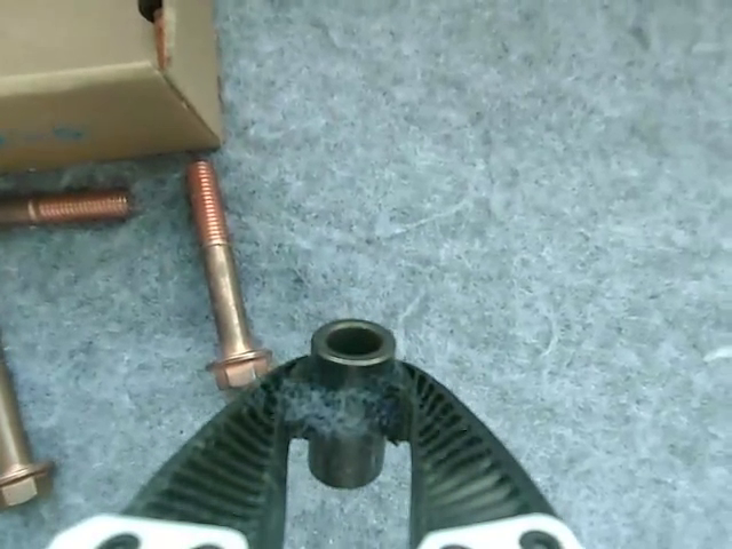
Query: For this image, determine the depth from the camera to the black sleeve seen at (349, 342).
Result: 11.6 cm
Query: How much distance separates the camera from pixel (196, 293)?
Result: 17.4 cm
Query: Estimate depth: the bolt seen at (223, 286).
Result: 16.5 cm
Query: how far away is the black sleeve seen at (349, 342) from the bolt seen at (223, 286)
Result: 6.7 cm
